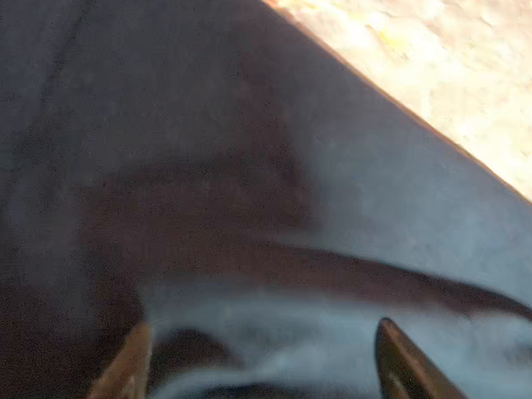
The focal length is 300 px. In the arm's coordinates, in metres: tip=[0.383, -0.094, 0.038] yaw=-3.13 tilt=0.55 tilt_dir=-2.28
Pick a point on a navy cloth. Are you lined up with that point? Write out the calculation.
Navy cloth: pixel (143, 159)
Where the gripper would land: (235, 300)
Offset right in the image ≈ -0.032 m
Offset up in the image ≈ 0.052 m
Image right, in the arm's axes = (cos(yaw), sin(yaw)) = (cos(-3.13), sin(-3.13)) = (-1.000, -0.012)
Image up, in the arm's axes = (-sin(yaw), cos(yaw)) = (0.012, -1.000)
Move = offset right × image right + offset up × image up = -0.032 × (-1.000, -0.012) + 0.052 × (0.012, -1.000) = (0.033, -0.052) m
New position = tip + move = (0.383, -0.094) + (0.033, -0.052) = (0.416, -0.146) m
Length of the move = √(0.033² + (-0.052)²) = 0.062 m
Lined up (within 0.02 m)? 0.062 ≥ 0.02, so no
